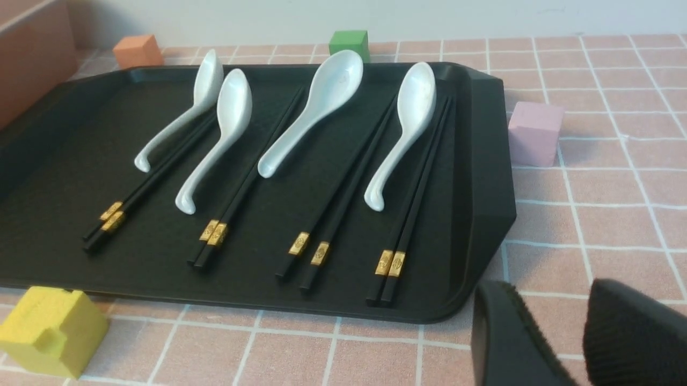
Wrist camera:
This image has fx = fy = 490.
> Give a pixel on the yellow block, and its distance along the optical axis in inches. Don't guess: give NOT_FOUND if it isn't shown.
(x=51, y=329), 9.8 in
